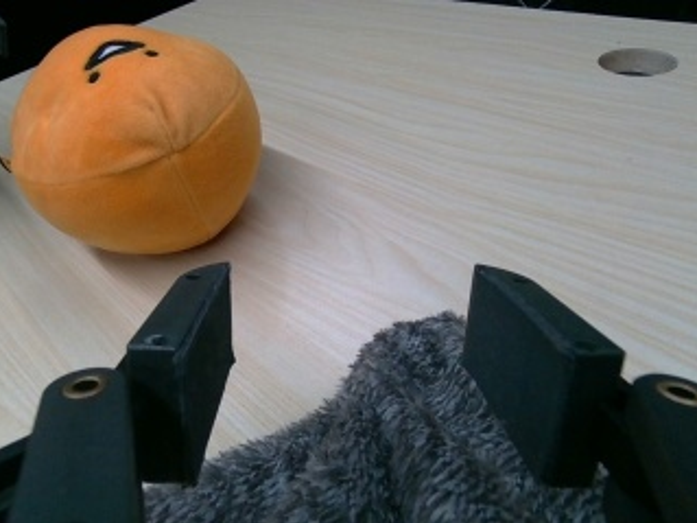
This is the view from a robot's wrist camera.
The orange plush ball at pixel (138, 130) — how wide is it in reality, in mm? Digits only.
119
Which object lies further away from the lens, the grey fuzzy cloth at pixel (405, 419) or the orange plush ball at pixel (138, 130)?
orange plush ball
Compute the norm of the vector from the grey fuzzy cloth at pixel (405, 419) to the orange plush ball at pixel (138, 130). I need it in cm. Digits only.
15.9
